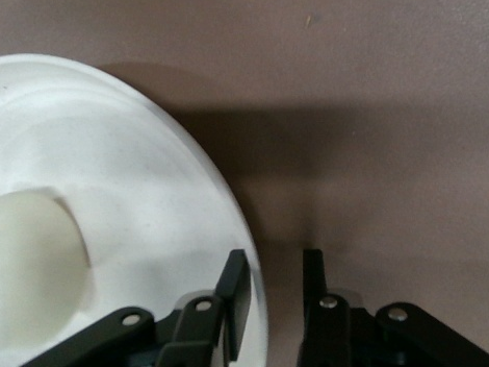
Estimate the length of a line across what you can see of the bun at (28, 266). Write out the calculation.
Actual size ≈ 6.5 cm
Opposite edges: (28, 190), (28, 348)
Apparent size = 348 - 190 = 158 px
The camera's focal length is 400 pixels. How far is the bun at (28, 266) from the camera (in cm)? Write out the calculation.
Depth = focal length * actual size / apparent size = 400 * 6.5 / 158 = 16.5 cm
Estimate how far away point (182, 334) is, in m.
0.10
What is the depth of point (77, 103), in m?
0.17
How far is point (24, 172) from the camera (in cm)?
18.5
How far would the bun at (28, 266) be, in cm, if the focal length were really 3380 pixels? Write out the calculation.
Depth = focal length * actual size / apparent size = 3380 * 6.5 / 158 = 139.1 cm
